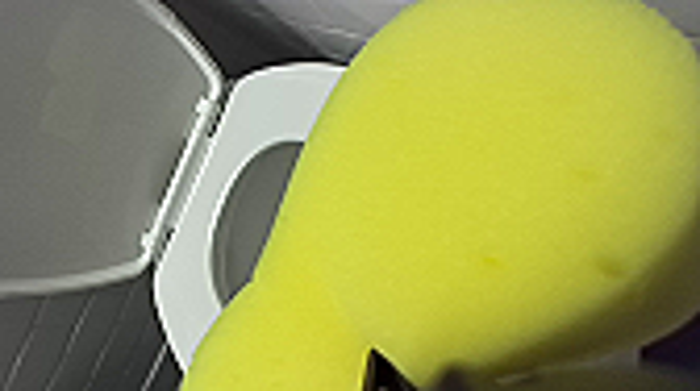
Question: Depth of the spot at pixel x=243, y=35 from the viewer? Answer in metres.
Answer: 0.725 metres

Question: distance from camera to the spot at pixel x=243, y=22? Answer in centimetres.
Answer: 64.7 centimetres

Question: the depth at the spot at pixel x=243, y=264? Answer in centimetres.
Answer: 50.8 centimetres

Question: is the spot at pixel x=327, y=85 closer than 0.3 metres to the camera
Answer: no

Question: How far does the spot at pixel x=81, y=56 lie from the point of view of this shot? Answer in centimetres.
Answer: 38.3 centimetres

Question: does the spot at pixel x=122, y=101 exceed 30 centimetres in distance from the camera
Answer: yes

